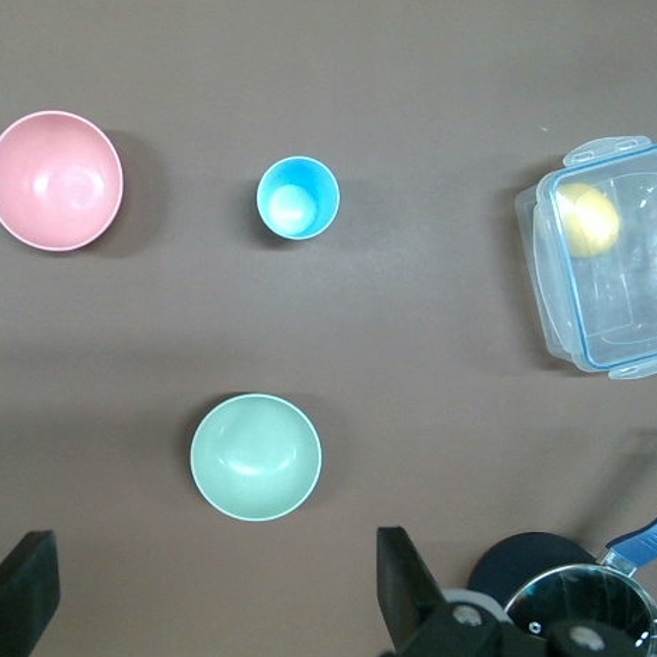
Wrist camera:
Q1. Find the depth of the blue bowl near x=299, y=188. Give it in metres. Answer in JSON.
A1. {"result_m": 0.575}

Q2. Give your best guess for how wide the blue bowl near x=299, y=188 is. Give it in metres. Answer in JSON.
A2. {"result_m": 0.082}

